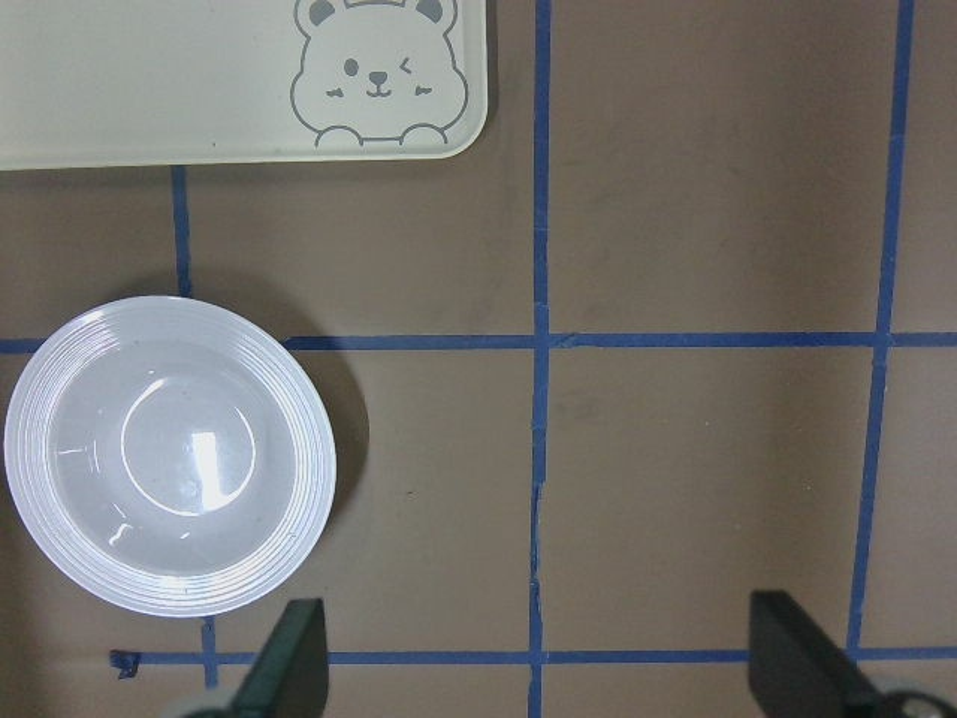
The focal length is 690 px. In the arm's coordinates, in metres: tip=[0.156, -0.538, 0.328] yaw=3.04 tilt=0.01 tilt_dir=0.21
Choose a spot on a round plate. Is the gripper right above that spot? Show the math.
Round plate: at (171, 449)
Where the gripper would land: (505, 396)
Gap right in the image ≈ -0.237 m
Gap up in the image ≈ -0.033 m
Image right, in the arm's axes = (cos(yaw), sin(yaw)) = (cos(3.04), sin(3.04)) = (-0.995, 0.101)
Image up, in the arm's axes = (-sin(yaw), cos(yaw)) = (-0.101, -0.995)
Move = gap right × image right + gap up × image up = -0.237 × (-0.995, 0.101) + (-0.033) × (-0.101, -0.995) = (0.239, 0.009) m
Target = tip + move = (0.156, -0.538) + (0.239, 0.009) = (0.395, -0.529) m
Distance to move = √(0.239² + 0.009²) = 0.239 m
Lined up (within 0.02 m)? 0.239 ≥ 0.02, so no
